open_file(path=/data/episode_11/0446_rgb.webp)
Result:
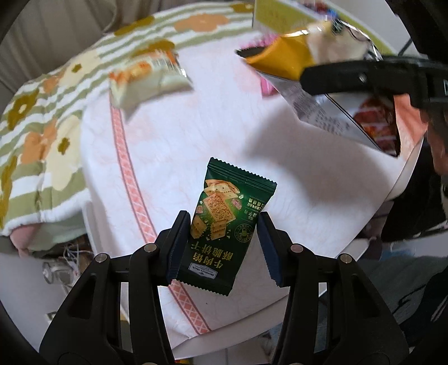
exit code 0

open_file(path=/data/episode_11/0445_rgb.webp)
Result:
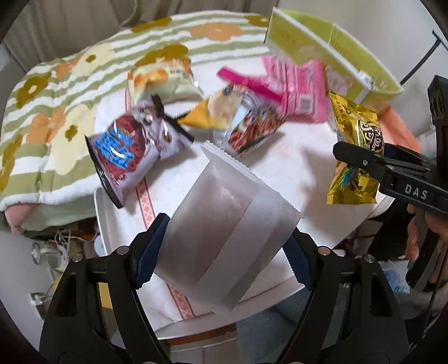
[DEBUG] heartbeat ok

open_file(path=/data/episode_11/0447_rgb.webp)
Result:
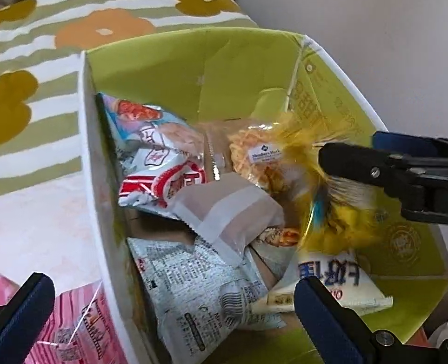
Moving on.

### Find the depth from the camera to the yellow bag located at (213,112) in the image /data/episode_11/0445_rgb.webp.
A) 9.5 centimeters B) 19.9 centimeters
B) 19.9 centimeters

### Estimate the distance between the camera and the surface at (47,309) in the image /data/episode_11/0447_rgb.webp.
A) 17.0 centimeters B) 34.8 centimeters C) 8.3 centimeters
C) 8.3 centimeters

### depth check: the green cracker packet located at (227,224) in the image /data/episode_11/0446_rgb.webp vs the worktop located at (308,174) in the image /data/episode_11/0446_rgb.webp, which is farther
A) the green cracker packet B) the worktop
B) the worktop

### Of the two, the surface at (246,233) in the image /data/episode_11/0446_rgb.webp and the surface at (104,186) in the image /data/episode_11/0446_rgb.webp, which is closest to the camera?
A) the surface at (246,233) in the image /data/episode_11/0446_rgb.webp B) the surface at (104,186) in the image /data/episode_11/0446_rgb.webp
A) the surface at (246,233) in the image /data/episode_11/0446_rgb.webp

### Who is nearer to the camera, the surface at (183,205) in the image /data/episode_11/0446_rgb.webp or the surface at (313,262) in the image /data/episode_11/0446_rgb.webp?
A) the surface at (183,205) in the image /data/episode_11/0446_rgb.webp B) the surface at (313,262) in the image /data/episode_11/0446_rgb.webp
B) the surface at (313,262) in the image /data/episode_11/0446_rgb.webp

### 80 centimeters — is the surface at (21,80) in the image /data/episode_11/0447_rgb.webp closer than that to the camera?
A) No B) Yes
B) Yes

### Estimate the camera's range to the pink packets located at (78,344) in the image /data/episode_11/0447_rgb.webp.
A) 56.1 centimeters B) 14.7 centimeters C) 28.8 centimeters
B) 14.7 centimeters

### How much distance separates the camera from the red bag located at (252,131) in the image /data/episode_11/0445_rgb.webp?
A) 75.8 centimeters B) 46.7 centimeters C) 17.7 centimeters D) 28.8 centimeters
C) 17.7 centimeters

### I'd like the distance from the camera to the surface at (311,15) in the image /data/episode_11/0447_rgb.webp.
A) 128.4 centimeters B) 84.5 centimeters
B) 84.5 centimeters

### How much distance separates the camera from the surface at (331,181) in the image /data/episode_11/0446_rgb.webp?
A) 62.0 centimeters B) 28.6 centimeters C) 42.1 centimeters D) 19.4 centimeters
D) 19.4 centimeters

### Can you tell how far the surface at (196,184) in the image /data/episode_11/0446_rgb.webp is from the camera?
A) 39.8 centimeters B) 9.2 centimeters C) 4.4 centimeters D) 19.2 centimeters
D) 19.2 centimeters

